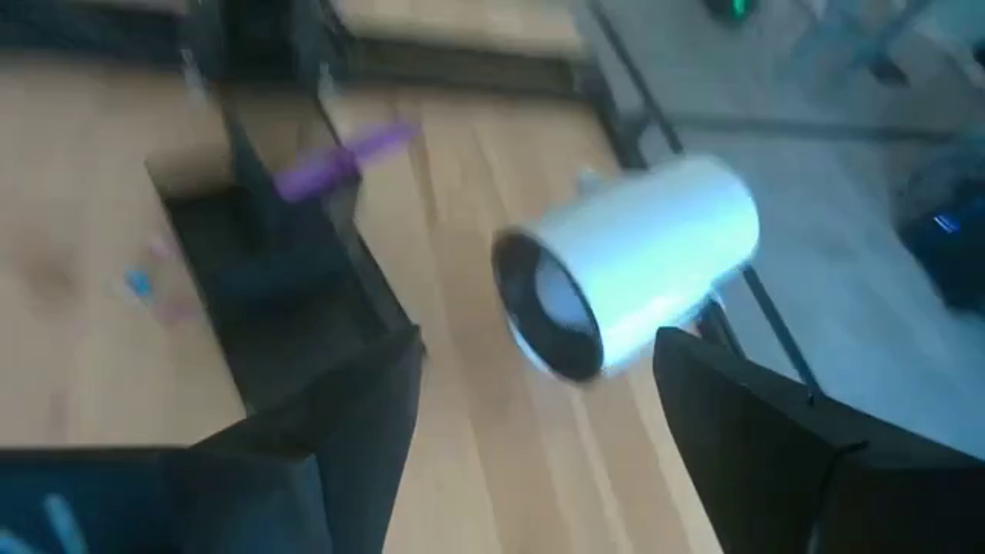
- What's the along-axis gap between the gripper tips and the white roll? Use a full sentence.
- The white roll lies ahead of the gripper tips, along the gripper axis, by 16.4 centimeters.
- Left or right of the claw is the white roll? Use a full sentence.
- The lateral correction needed for the white roll is to the right.
